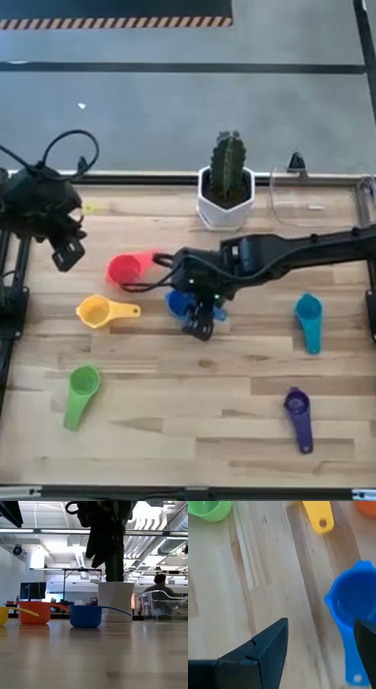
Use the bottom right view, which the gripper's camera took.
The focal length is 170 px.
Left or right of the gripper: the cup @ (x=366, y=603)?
right
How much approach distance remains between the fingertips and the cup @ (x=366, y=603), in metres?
0.117m
